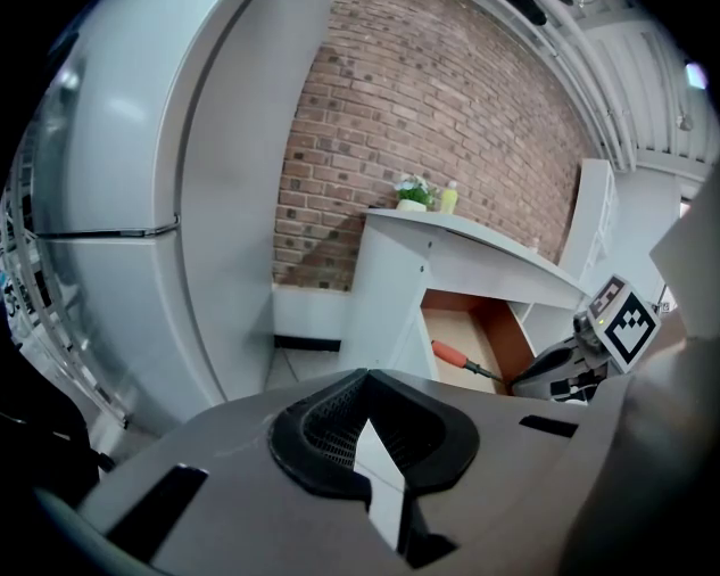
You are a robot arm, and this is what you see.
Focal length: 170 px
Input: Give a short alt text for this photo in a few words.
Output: Wrist view of an open drawer holding an orange-handled tool
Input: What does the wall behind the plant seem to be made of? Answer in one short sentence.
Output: It seems to be made of brick.
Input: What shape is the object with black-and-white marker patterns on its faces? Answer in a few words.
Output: Roughly a cube
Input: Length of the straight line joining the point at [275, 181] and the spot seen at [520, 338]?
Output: It's about 32.0 inches.
